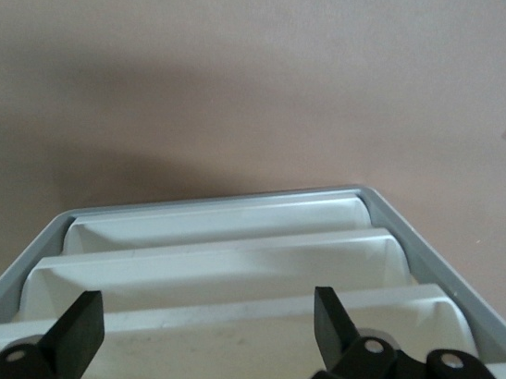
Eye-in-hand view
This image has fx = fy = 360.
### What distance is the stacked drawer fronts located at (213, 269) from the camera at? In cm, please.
25.0 centimeters

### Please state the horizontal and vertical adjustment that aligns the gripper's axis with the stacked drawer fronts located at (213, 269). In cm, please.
left by 0.4 centimeters and down by 2.1 centimeters

